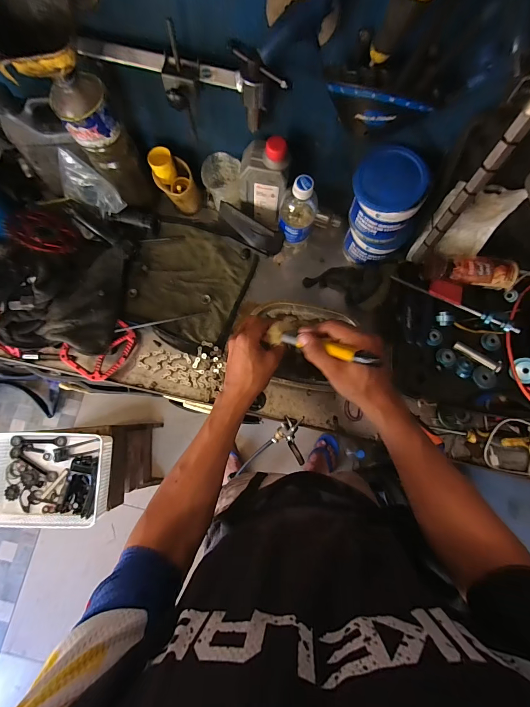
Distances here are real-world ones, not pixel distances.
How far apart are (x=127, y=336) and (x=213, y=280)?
0.190 metres

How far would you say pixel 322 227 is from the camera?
65.1 cm

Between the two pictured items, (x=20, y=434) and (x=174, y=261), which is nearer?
(x=174, y=261)

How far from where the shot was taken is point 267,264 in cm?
64.4

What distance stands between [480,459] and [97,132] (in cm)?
79.0

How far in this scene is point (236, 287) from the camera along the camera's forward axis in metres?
0.627

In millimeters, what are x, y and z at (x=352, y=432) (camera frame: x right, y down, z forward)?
(154, 138, 575)

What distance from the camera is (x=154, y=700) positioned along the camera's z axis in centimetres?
18.9

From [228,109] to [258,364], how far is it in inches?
14.60

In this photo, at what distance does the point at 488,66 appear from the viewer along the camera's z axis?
312mm

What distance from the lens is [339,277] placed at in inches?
24.53

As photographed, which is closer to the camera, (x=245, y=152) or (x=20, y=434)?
(x=245, y=152)

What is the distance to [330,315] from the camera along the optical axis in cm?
61.5

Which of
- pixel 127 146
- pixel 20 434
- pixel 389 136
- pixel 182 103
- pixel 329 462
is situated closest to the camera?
pixel 182 103

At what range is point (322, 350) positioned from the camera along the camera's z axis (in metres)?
0.407

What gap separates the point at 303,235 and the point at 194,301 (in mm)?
237

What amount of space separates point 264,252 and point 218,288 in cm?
11.2

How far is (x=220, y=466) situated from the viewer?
0.437 metres

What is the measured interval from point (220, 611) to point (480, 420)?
21.55 inches

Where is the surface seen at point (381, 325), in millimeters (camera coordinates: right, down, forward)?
(227, -54, 635)

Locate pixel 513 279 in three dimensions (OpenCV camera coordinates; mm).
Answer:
(413, -122, 542)

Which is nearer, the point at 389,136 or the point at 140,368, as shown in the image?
the point at 389,136

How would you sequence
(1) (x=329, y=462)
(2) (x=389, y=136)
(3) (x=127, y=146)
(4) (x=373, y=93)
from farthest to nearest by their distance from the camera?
(1) (x=329, y=462)
(3) (x=127, y=146)
(2) (x=389, y=136)
(4) (x=373, y=93)
